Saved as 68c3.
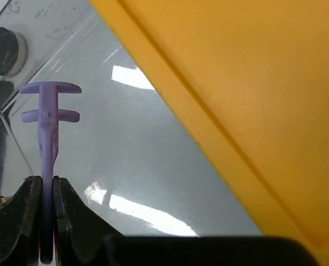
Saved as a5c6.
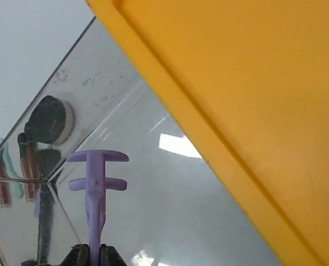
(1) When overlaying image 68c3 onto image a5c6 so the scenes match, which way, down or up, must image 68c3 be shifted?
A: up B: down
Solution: B: down
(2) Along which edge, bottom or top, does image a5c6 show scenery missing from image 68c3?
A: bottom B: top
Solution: B: top
